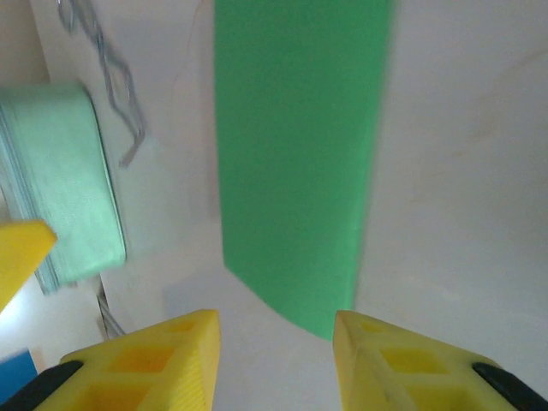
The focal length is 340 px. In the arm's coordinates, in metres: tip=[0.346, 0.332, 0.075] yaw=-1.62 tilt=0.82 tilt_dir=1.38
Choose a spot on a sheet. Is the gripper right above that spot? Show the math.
Sheet: at (300, 154)
Where the gripper would land: (390, 252)
Error right in the picture ≈ -0.050 m
Error up in the picture ≈ 0.033 m
Picture right, in the arm's axes = (cos(yaw), sin(yaw)) = (cos(-1.62), sin(-1.62)) = (-0.049, -0.999)
Picture up, in the arm's axes = (-sin(yaw), cos(yaw)) = (0.999, -0.049)
Move = error right × picture right + error up × picture up = -0.050 × (-0.049, -0.999) + 0.033 × (0.999, -0.049) = (0.035, 0.048) m
Target = tip + move = (0.346, 0.332) + (0.035, 0.048) = (0.381, 0.380) m
Length of the move = √(0.035² + 0.048²) = 0.059 m
Lined up (within 0.02 m)? 0.059 ≥ 0.02, so no
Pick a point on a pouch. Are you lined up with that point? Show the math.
Pouch: at (77, 188)
Where the gripper would land: (390, 252)
Error right in the picture ≈ -0.336 m
Error up in the picture ≈ -0.045 m, after correcting for the viewing angle (in raw pixels, the point is above the landing spot)
Picture right, in the arm's axes = (cos(yaw), sin(yaw)) = (cos(-1.62), sin(-1.62)) = (-0.049, -0.999)
Picture up, in the arm's axes = (-sin(yaw), cos(yaw)) = (0.999, -0.049)
Move = error right × picture right + error up × picture up = -0.336 × (-0.049, -0.999) + (-0.045) × (0.999, -0.049) = (-0.028, 0.338) m
Target = tip + move = (0.346, 0.332) + (-0.028, 0.338) = (0.318, 0.670) m
Length of the move = √((-0.028)² + 0.338²) = 0.339 m
Lined up (within 0.02 m)? 0.339 ≥ 0.02, so no
